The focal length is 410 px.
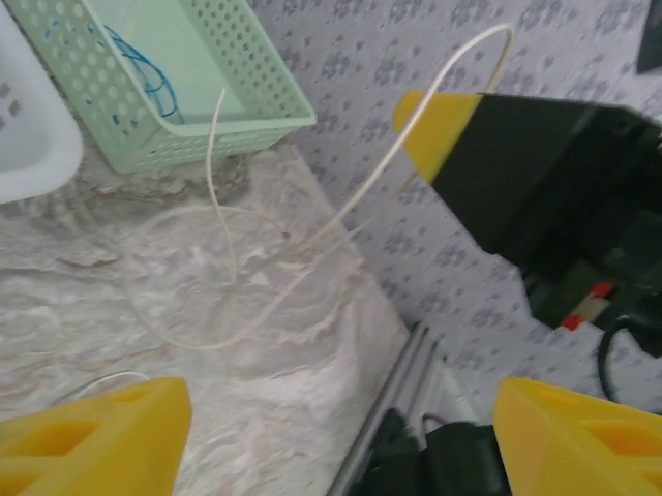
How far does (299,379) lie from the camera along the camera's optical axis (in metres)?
0.40

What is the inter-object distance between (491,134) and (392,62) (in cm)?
51.2

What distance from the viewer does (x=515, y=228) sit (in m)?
0.14

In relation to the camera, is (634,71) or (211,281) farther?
(634,71)

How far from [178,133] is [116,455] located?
0.28 meters

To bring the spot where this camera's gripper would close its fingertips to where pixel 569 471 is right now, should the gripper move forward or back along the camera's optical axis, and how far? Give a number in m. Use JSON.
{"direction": "back", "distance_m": 0.027}

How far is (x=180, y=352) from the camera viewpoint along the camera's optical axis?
31.7cm

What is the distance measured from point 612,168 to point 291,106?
1.430 ft

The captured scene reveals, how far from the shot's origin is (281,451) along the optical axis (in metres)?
0.35

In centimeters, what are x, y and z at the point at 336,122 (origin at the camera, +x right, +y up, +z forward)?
(0.1, 20.3, 65.1)

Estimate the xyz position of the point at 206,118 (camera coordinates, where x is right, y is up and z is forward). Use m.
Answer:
(-0.150, 0.151, 0.467)

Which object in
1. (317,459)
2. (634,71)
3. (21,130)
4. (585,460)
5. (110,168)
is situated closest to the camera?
(585,460)

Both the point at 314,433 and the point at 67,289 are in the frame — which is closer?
the point at 67,289

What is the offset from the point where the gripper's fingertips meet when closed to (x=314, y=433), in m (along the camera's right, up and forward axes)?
(-0.022, -0.142, 0.295)

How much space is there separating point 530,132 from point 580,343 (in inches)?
23.24

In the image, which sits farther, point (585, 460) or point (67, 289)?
point (67, 289)

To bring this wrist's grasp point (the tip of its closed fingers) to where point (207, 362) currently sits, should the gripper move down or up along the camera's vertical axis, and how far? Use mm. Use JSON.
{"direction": "down", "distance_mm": 58}

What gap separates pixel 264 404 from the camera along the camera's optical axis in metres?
0.36

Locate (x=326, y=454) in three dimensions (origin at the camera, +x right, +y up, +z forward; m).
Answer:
(-0.009, -0.197, 0.387)

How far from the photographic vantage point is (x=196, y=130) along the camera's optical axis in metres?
0.32

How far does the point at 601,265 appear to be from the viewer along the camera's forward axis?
0.12 metres

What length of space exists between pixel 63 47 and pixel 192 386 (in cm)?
28.5

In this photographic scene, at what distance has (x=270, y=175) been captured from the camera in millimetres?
527

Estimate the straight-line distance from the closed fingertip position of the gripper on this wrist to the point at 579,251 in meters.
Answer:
0.09

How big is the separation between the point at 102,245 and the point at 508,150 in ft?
0.96

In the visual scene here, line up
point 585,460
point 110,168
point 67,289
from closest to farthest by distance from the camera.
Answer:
point 585,460
point 67,289
point 110,168

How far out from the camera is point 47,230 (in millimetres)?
279
